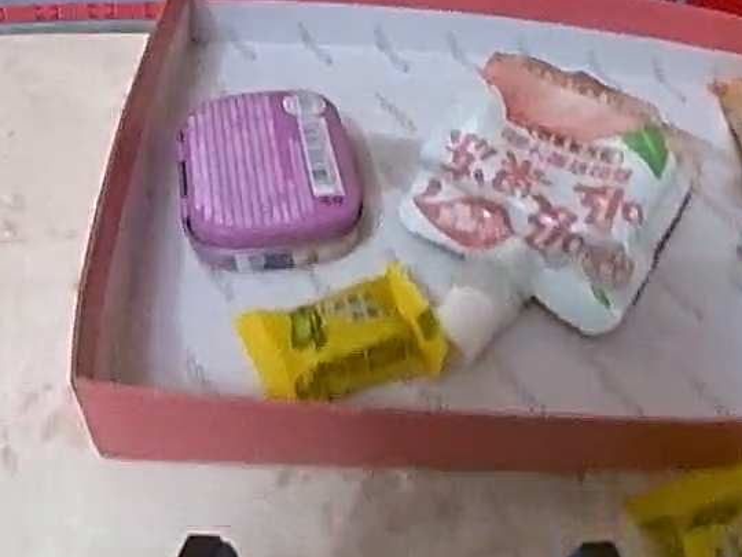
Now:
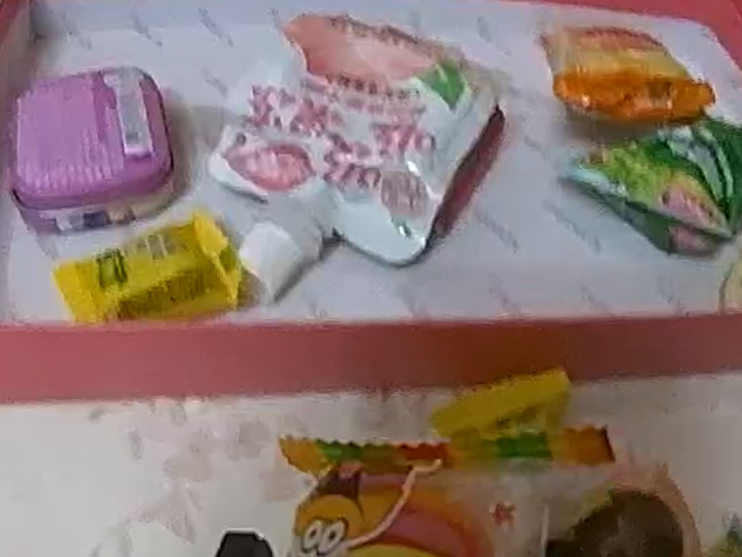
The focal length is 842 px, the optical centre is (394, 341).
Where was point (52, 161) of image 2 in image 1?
[235, 196]
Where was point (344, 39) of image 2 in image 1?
[542, 86]
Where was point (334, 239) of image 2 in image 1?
[531, 304]
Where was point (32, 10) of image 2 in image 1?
[193, 14]
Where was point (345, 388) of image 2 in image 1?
[544, 469]
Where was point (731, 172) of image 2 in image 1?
out of view
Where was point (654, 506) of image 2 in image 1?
out of view
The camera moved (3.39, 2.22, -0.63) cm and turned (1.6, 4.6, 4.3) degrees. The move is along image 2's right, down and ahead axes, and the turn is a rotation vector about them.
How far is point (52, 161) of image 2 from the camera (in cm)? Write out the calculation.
In image 1: (235, 196)
Lens distortion: too large to triangulate
Depth ≈ 21.9 cm
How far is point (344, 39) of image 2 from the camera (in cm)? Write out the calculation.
In image 1: (542, 86)
Lens distortion: too large to triangulate
Depth ≈ 24.5 cm
